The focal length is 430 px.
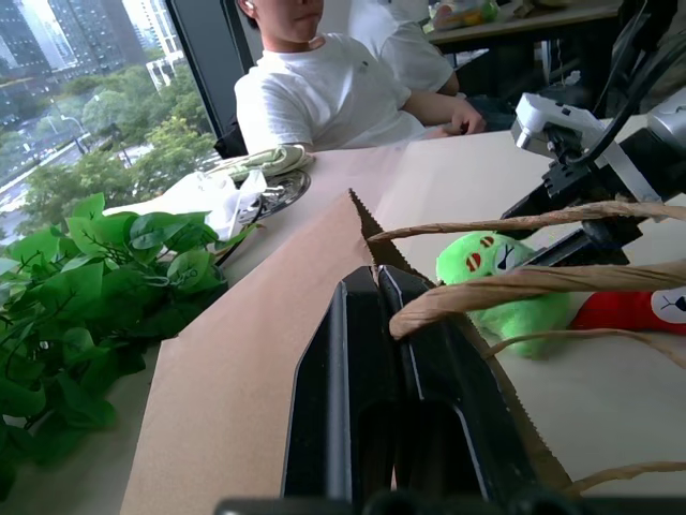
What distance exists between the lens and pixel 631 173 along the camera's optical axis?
9.42 inches

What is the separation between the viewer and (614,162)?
9.58 inches

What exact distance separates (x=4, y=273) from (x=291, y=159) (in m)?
0.451

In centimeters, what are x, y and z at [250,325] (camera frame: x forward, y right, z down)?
(16.9, -3.7, 2.5)

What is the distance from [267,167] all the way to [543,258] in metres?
0.518

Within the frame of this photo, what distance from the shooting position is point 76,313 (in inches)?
13.99

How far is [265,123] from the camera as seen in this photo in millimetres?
872

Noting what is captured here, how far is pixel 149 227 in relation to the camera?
428mm

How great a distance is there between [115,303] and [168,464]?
26.1 cm

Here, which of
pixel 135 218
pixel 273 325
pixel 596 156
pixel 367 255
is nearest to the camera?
pixel 367 255

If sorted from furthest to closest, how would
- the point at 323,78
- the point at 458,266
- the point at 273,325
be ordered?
the point at 323,78, the point at 458,266, the point at 273,325

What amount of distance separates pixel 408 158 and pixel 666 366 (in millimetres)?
460

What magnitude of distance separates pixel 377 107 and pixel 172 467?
941 millimetres

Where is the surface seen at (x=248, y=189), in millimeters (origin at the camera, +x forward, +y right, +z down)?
(583, -133, -100)

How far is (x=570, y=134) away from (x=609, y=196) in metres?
0.046

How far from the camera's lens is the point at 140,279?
0.393 metres

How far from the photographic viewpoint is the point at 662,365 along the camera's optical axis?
0.245m

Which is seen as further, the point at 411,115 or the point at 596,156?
the point at 411,115

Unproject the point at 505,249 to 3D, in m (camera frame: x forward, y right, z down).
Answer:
(0.289, 0.110, -0.009)

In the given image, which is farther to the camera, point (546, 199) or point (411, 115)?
point (411, 115)

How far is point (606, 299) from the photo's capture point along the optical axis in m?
0.270

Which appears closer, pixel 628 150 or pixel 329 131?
pixel 628 150

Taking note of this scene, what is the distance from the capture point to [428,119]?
1.044 metres
